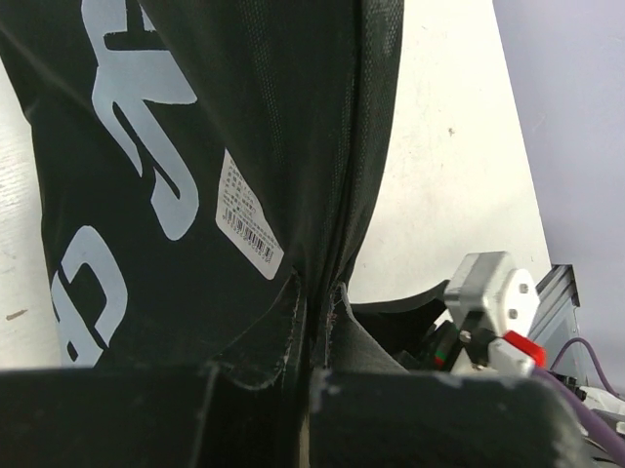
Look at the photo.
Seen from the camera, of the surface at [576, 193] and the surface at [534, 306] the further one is the surface at [576, 193].
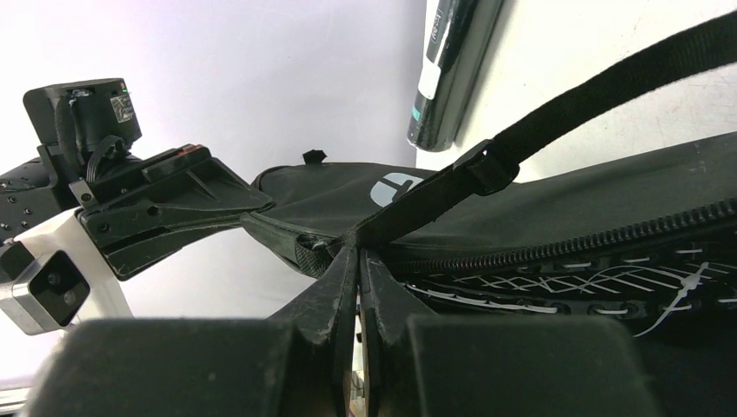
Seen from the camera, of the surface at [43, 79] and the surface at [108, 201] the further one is the surface at [43, 79].
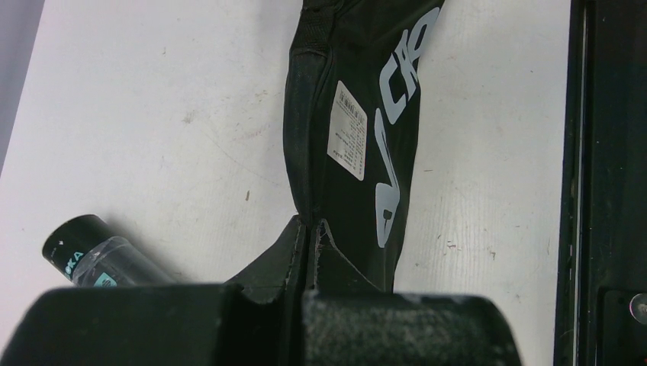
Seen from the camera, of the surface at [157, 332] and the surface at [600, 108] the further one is the surface at [600, 108].
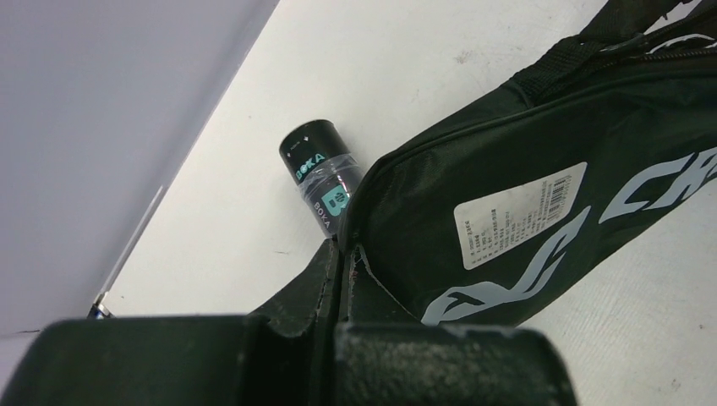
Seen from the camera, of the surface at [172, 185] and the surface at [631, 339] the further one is the surface at [172, 185].
